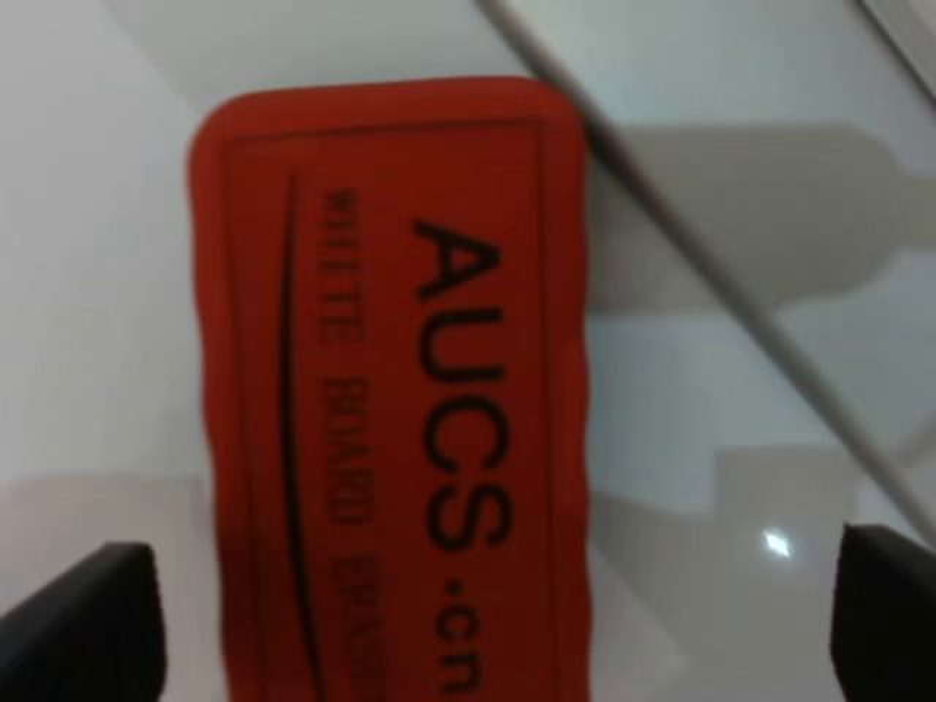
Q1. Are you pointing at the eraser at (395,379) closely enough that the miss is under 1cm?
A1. No.

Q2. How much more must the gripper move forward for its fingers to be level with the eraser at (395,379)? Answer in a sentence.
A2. The forward offset of the eraser at (395,379) from the gripper's fingertips along the gripper's pointing direction is 2.2cm.

